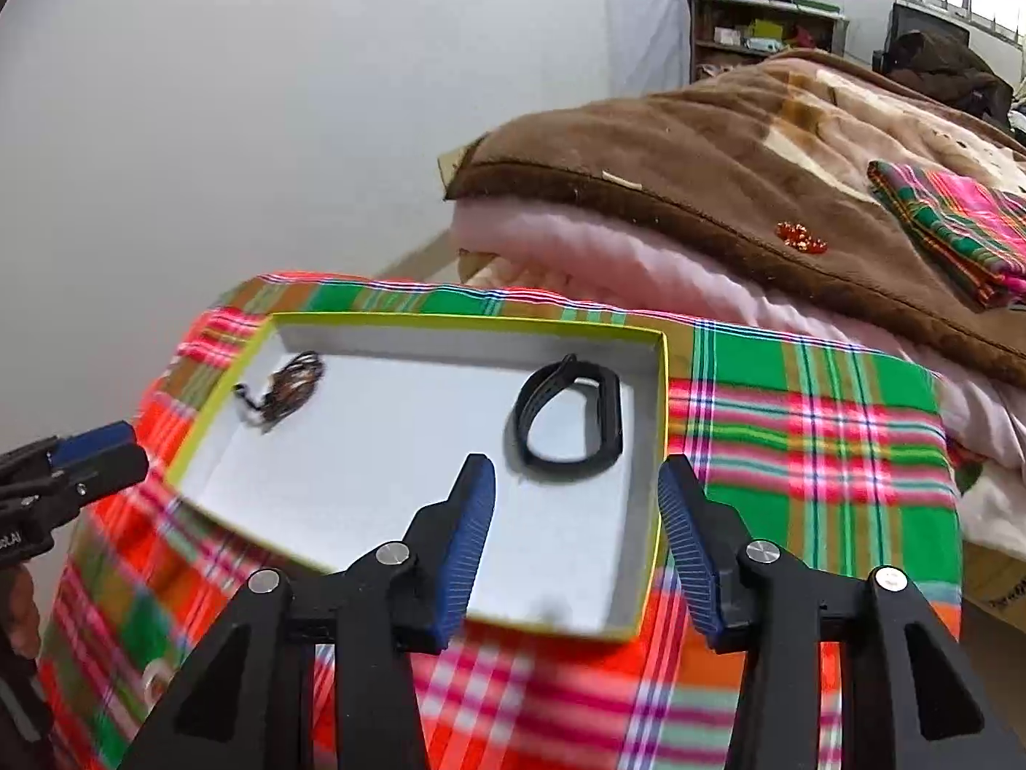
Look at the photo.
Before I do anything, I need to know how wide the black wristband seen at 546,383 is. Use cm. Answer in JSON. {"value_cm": 5.3}
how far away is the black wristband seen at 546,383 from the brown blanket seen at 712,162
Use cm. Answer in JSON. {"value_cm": 33.1}
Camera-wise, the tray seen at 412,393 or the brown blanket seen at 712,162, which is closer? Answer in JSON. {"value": "tray"}
